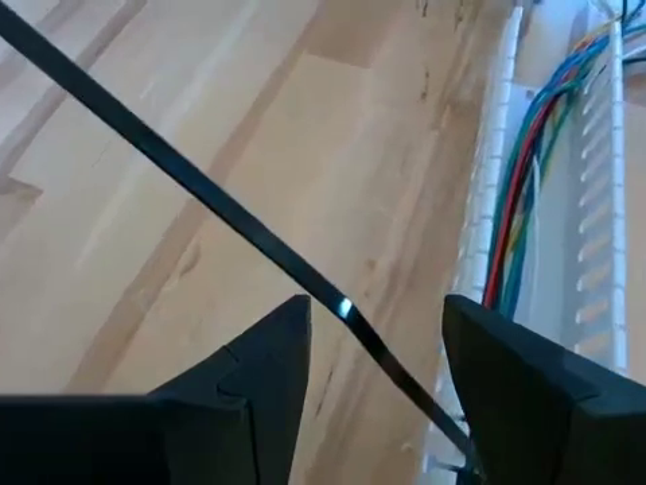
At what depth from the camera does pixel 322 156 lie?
230mm

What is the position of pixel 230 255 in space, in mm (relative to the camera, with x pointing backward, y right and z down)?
(-209, -44, 6)

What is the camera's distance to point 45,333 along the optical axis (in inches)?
7.77

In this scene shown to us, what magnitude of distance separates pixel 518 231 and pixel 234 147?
150 millimetres

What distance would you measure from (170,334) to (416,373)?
0.356 ft

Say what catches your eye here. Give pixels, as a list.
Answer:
- cables (530, 175)
- stiff black ziptie (167, 150)

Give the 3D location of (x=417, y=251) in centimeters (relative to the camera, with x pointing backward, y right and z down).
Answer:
(-20.4, 4.5, 0.4)

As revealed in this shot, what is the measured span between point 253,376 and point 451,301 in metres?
0.05

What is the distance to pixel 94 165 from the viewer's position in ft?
0.77

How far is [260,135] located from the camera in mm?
238

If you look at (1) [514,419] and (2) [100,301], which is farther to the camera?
(2) [100,301]

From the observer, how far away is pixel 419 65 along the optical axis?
256mm

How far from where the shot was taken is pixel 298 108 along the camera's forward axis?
0.805ft

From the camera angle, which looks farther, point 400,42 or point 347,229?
point 400,42

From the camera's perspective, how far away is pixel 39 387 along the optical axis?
0.615ft

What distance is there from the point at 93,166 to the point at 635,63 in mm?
313

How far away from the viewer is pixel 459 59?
256 millimetres

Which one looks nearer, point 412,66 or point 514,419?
point 514,419
